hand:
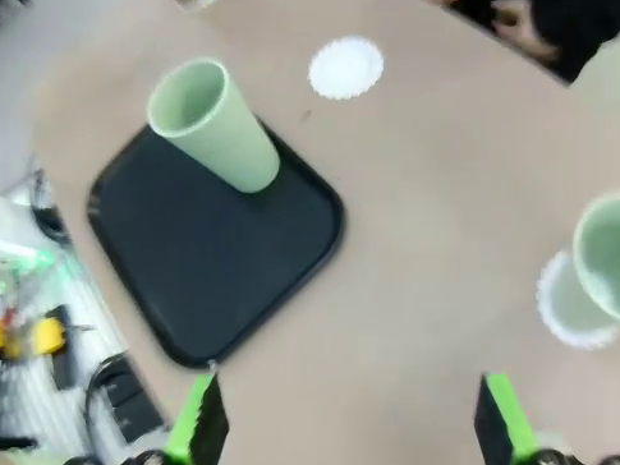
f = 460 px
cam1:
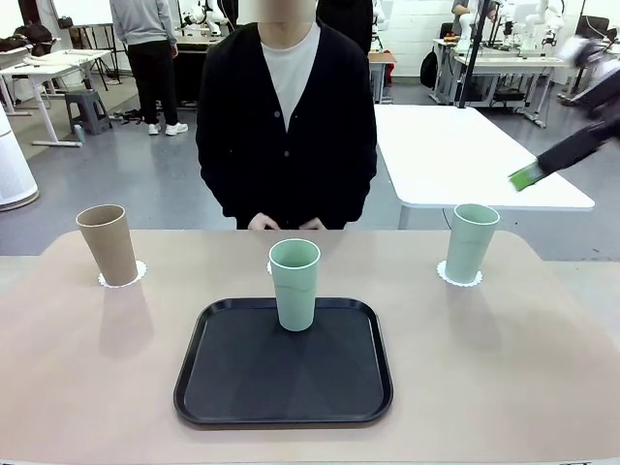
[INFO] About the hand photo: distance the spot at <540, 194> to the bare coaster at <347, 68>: 28.6 centimeters.
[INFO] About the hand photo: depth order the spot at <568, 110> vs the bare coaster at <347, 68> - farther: The bare coaster at <347, 68>.
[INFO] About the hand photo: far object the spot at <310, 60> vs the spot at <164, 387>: The spot at <310, 60>.
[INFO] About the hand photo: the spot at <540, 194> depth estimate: 44.2 centimeters.
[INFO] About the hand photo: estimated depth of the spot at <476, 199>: 46.2 centimeters.
